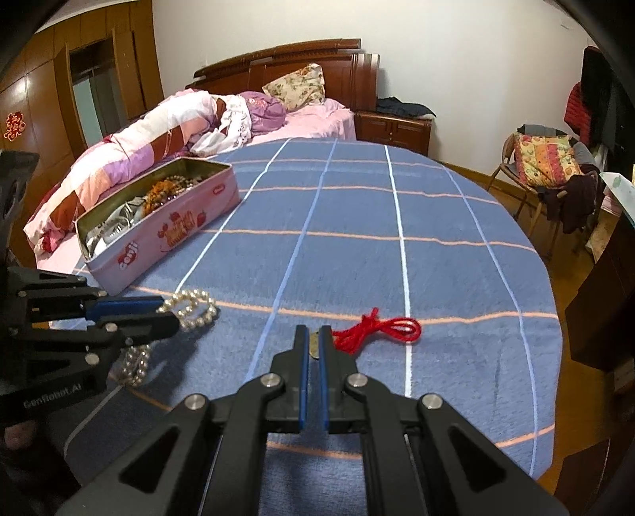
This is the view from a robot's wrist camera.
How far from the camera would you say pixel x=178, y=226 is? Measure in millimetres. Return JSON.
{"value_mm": 225}
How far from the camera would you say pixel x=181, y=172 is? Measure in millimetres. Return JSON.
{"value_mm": 329}
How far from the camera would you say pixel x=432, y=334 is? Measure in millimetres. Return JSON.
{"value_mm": 139}
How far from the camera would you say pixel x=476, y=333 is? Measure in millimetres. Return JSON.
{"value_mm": 130}
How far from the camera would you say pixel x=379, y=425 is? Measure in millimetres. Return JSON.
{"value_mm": 56}
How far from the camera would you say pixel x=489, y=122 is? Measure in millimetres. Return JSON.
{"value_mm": 1224}
